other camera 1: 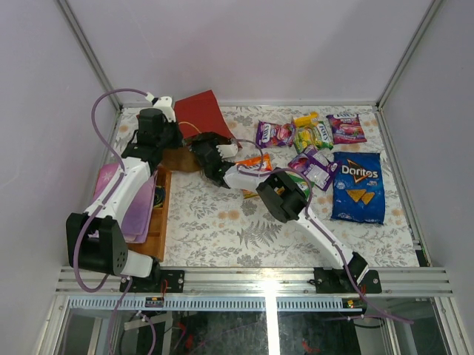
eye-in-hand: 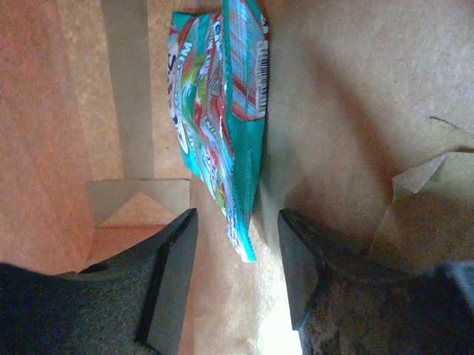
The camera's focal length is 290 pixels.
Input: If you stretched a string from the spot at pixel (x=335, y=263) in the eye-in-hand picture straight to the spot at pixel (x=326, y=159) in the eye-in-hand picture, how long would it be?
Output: 4.3 cm
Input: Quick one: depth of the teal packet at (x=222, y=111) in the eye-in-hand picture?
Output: 12.3 cm
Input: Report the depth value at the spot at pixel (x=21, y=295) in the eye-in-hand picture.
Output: 3.6 cm
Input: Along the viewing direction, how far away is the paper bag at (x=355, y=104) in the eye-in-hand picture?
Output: 9.3 cm
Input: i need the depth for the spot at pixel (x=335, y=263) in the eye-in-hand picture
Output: 8.0 cm
